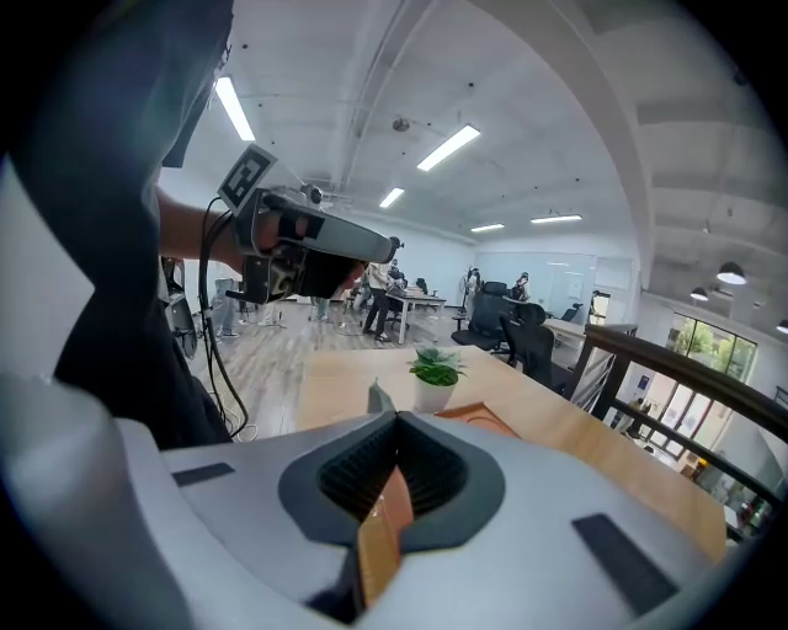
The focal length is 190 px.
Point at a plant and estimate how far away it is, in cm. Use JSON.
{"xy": [438, 368], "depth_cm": 40.9}
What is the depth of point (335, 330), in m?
3.278
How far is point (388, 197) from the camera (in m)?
3.802
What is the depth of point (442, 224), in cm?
539.0
